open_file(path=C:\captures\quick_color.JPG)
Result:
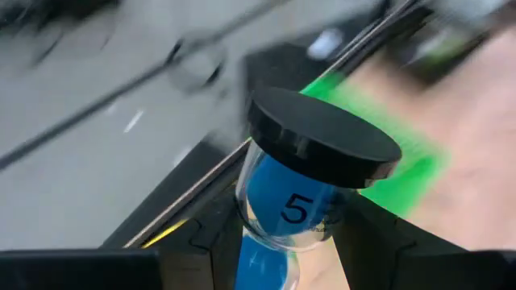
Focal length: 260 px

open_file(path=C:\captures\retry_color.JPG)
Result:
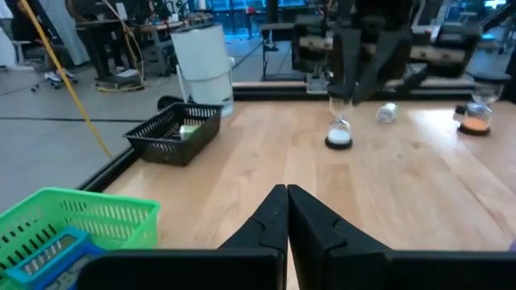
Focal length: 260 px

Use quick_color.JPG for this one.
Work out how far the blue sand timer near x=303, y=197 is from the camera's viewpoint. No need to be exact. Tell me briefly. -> The camera is separated from the blue sand timer near x=303, y=197 by 0.07 meters.
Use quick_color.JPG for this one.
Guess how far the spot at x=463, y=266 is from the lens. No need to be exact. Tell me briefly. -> The spot at x=463, y=266 sits 0.04 meters from the camera.
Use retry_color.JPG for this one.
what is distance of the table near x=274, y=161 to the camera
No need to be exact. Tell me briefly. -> Measured from the camera, the table near x=274, y=161 is 0.41 meters away.
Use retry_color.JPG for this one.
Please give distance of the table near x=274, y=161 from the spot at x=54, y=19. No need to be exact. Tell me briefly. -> The real-world distance between the table near x=274, y=161 and the spot at x=54, y=19 is approximately 4.72 meters.
